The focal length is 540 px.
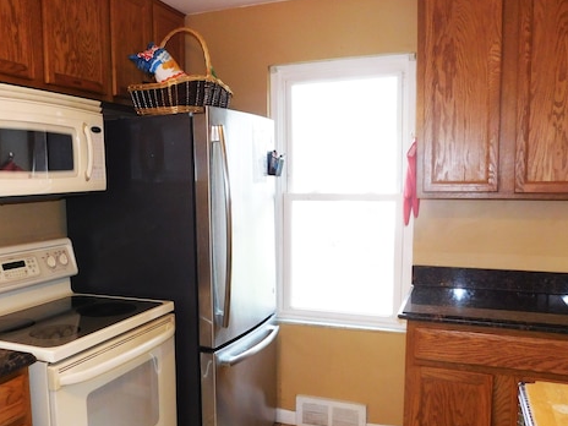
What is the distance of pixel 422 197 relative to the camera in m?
2.47

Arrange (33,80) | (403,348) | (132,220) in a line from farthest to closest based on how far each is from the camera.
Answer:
(403,348), (132,220), (33,80)

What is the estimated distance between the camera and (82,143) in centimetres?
216

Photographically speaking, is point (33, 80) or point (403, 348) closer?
point (33, 80)

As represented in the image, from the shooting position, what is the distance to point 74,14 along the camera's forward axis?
2.21 m

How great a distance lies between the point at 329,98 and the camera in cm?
296

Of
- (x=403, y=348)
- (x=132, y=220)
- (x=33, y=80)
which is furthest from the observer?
(x=403, y=348)

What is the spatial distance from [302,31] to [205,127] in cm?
102

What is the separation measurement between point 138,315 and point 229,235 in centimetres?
52

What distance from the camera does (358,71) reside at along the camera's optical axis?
9.44ft

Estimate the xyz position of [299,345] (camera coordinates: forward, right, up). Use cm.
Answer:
(303, 9, -75)

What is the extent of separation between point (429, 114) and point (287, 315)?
1.36 m

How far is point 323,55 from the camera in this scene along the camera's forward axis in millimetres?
2908

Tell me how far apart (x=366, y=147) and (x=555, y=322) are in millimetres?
1250

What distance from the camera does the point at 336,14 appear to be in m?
2.88

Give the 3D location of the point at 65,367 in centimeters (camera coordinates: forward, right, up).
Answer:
(170, -72, -51)

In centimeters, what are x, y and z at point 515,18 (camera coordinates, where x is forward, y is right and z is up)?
(234, 95, 80)

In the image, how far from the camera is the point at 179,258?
232cm

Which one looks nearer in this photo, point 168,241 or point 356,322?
point 168,241

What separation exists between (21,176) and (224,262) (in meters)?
0.89

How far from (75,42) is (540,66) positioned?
1.92 m

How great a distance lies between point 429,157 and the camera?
244 cm

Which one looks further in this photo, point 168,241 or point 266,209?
point 266,209
